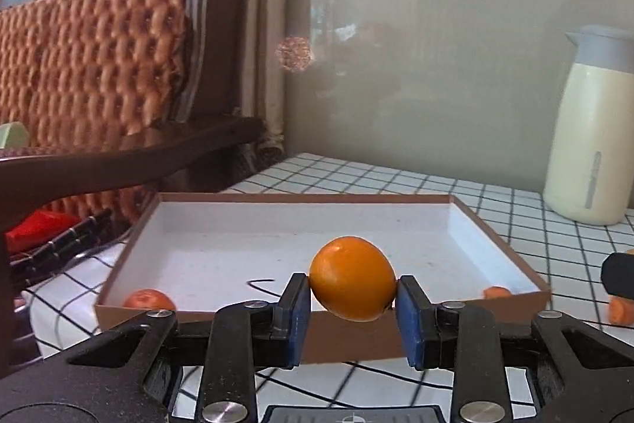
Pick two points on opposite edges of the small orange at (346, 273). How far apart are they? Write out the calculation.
True size ≈ 3.0 cm
Opposite edges: (322, 247), (383, 312)
Apparent size = √((383 - 322)² + (312 - 247)²) = 89 px
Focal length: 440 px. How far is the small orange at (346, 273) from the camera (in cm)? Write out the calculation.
Depth = focal length · true size / apparent size = 440 · 3.0 / 89 = 14.8 cm
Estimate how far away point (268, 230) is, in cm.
46.5
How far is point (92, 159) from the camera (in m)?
0.430
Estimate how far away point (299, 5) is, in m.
0.771
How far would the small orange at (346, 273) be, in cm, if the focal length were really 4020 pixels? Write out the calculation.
Depth = focal length · true size / apparent size = 4020 · 3.0 / 89 = 135.5 cm
